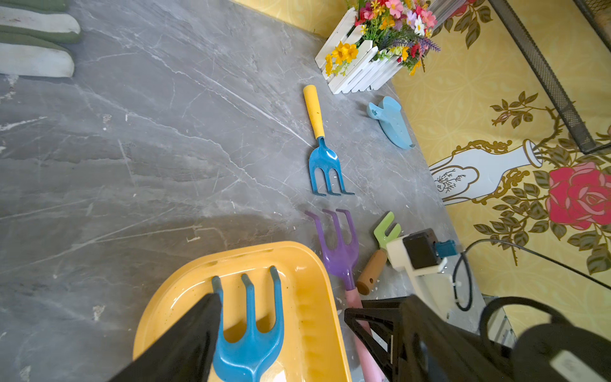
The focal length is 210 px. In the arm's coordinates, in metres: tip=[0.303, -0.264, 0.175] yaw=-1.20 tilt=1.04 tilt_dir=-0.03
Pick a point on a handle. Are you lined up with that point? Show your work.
Handle: at (310, 94)
Where the gripper would land if lowered vertically: (223, 301)
Error right in the picture: about 0.107 m
Error up in the picture: about 0.321 m
Picture right, in the arm's axes = (cos(yaw), sin(yaw)) = (cos(-1.20), sin(-1.20)) = (0.362, -0.932)
Picture up, in the arm's axes = (-sin(yaw), cos(yaw)) = (0.932, 0.362)
Move = error right * picture right + error up * picture up = 0.107 * (0.362, -0.932) + 0.321 * (0.932, 0.362) = (0.338, 0.016) m
Goal = tip + move = (0.303, -0.264) + (0.338, 0.016) = (0.641, -0.248) m
Length of the move = sqrt(0.338^2 + 0.016^2) = 0.338 m
Lined up (within 0.02 m)? 0.338 >= 0.02, so no
